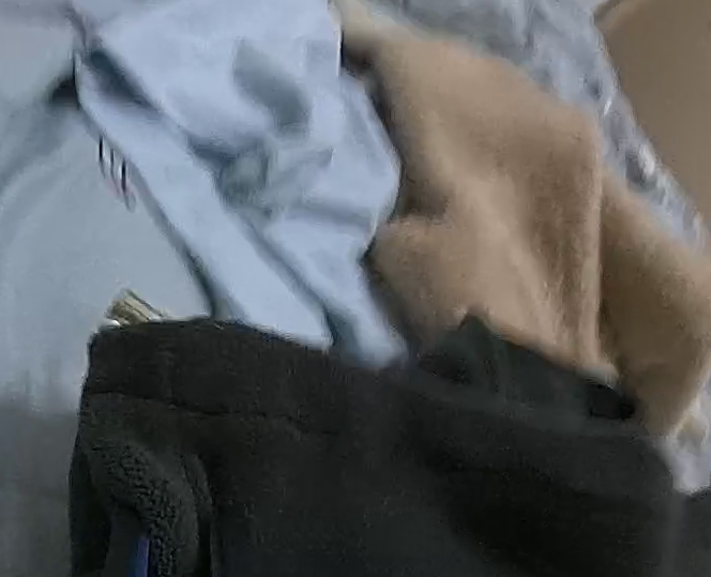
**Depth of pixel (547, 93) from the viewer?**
about 0.367 meters

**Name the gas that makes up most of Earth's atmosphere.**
Nitrogen

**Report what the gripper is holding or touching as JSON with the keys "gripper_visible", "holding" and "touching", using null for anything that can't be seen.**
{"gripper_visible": false, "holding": null, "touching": null}

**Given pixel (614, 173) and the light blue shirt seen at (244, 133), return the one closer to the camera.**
the light blue shirt seen at (244, 133)

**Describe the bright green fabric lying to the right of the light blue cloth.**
The fabric to the right of the light blue cloth is tan, not bright green.

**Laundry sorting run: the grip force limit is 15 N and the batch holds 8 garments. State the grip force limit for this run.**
15 N

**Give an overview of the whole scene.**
Several soft fabric items lie loosely piled together, seen up close and slightly blurred. A dark, fleecy item fills the bottom, with light blue and tan cloth above it. Pale fabric is on the left, and a grey mottled fabric shows behind at the upper right.

